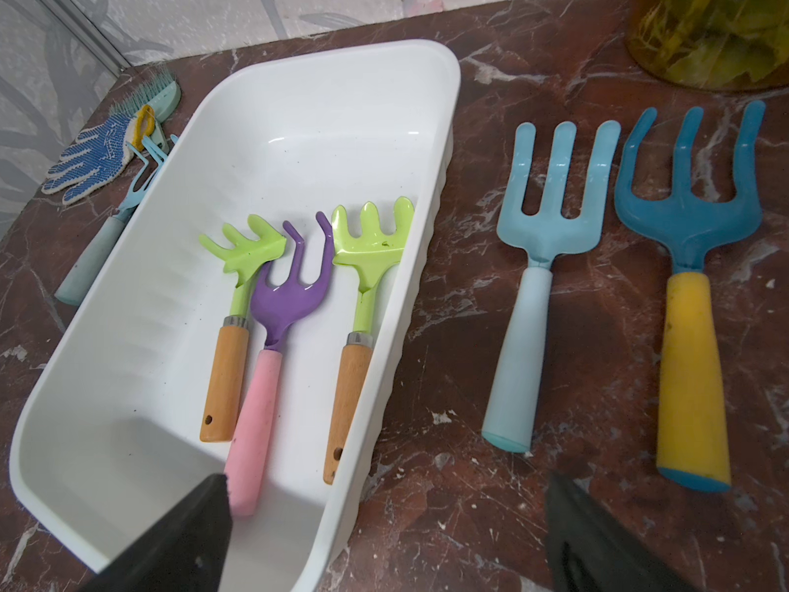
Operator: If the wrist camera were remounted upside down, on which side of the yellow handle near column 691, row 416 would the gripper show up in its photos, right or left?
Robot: right
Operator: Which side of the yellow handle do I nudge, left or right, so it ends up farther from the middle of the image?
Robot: left
